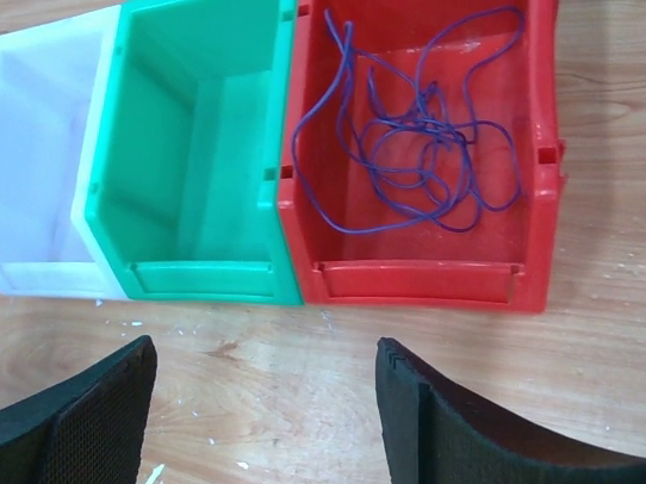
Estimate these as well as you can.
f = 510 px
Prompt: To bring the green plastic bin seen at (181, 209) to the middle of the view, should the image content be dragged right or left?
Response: right

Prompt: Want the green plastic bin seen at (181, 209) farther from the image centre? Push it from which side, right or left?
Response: right

